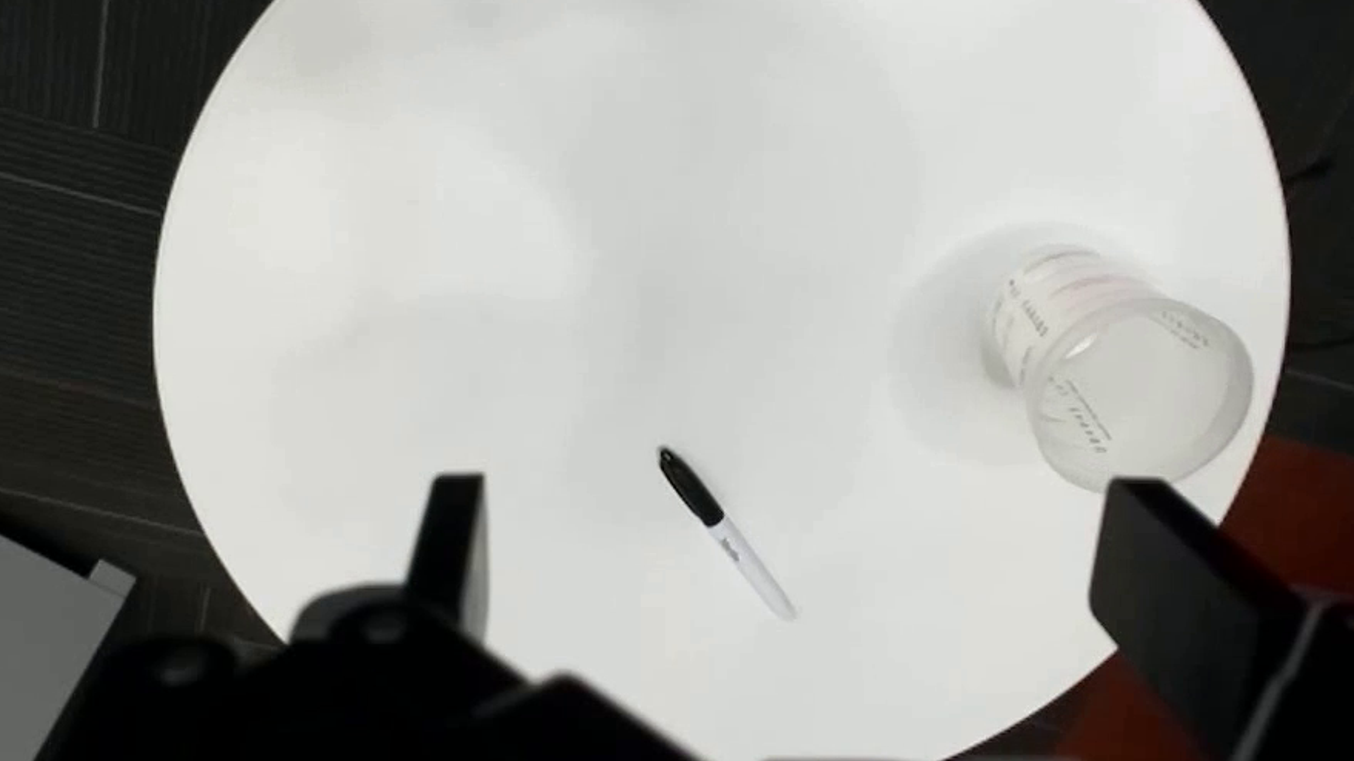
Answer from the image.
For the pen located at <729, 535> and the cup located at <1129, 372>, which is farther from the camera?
The pen is further away.

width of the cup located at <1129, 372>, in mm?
Around 121 mm, I'd say.

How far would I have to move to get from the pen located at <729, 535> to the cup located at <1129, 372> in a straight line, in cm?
Roughly 23.4 cm.

